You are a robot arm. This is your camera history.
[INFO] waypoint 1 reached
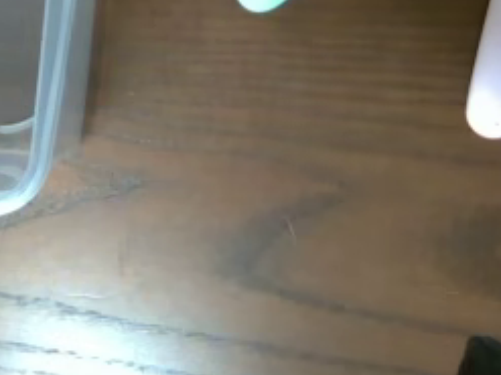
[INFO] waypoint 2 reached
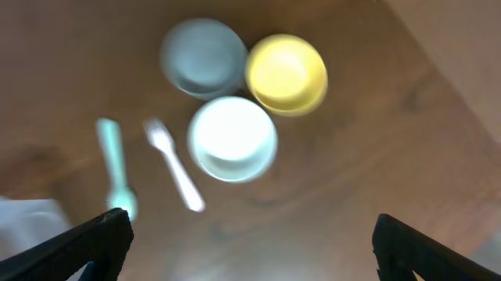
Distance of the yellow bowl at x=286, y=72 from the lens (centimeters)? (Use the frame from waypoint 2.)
42.2 cm
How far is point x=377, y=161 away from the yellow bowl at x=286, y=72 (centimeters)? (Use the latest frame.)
21.1 cm
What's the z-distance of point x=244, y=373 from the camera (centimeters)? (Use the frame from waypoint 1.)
29.0 cm
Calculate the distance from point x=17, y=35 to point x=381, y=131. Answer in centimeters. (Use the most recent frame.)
62.5 cm
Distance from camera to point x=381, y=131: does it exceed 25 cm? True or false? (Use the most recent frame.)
True
